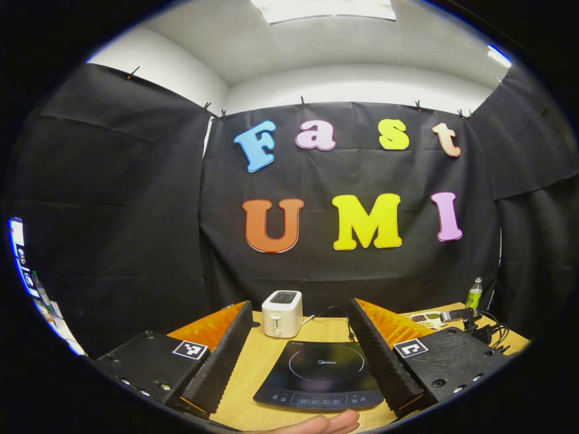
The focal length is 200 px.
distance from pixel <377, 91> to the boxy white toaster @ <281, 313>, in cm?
196.8 cm.

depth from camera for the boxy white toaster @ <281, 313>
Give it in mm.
561 mm.

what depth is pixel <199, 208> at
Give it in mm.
1017 mm.

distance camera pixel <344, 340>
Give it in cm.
51.7 cm.

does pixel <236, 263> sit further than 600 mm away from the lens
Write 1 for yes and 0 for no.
1

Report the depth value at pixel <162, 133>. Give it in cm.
76.3 cm.

